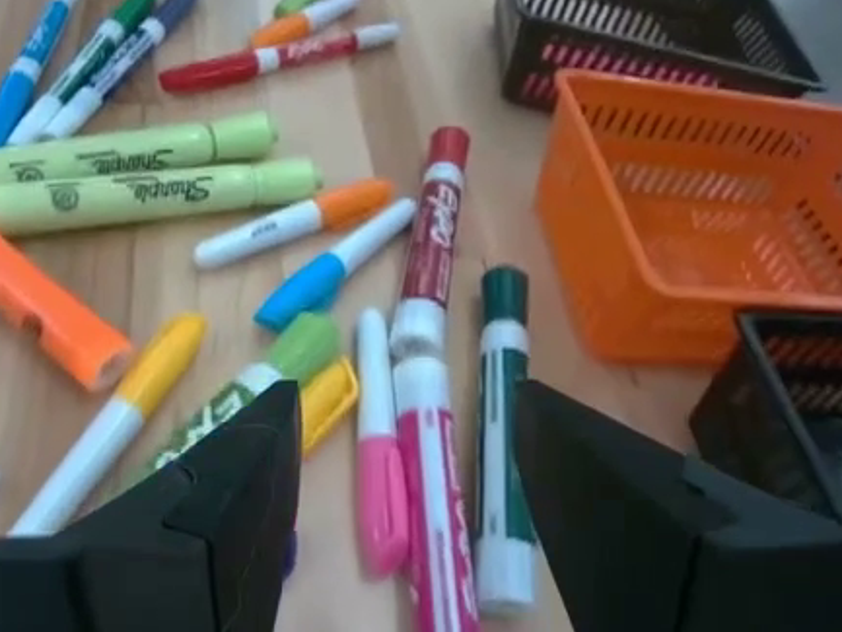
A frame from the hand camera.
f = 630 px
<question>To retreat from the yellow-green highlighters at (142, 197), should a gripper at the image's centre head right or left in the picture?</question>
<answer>right</answer>
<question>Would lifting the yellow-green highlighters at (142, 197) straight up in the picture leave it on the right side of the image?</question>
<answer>no</answer>
